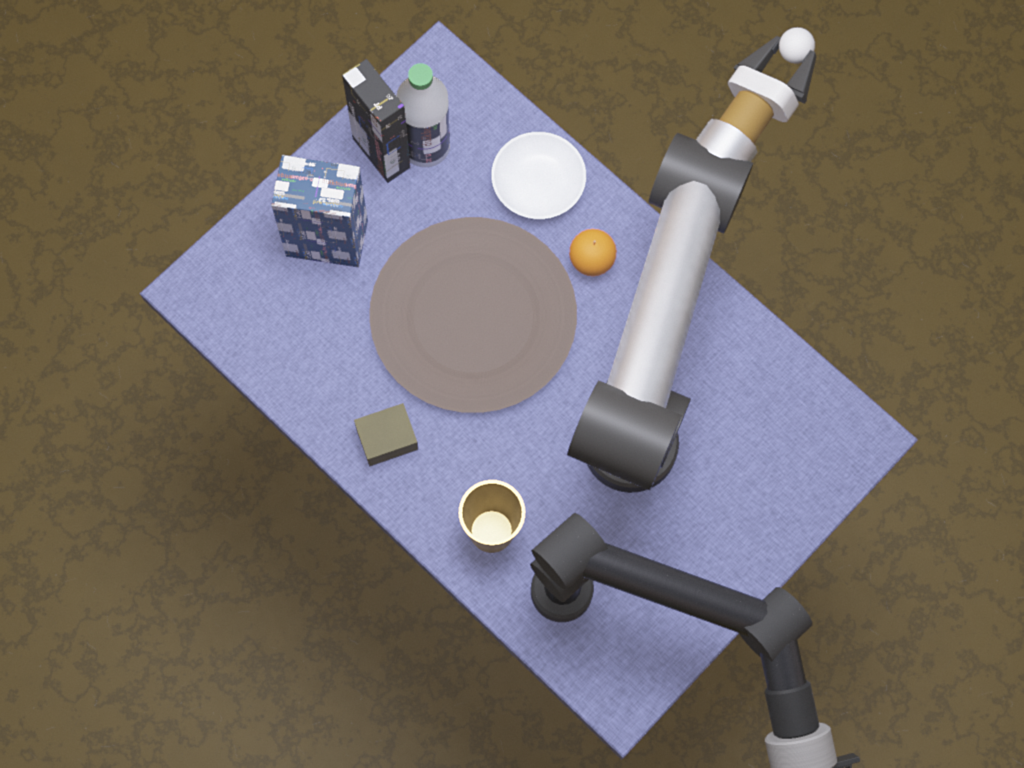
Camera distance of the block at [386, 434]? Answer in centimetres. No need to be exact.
225
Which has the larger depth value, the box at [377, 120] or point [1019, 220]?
point [1019, 220]
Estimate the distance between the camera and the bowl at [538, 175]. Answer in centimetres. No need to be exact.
239
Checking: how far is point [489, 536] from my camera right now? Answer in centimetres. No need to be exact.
224
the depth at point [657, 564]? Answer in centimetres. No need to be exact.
200
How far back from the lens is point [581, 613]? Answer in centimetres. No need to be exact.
220
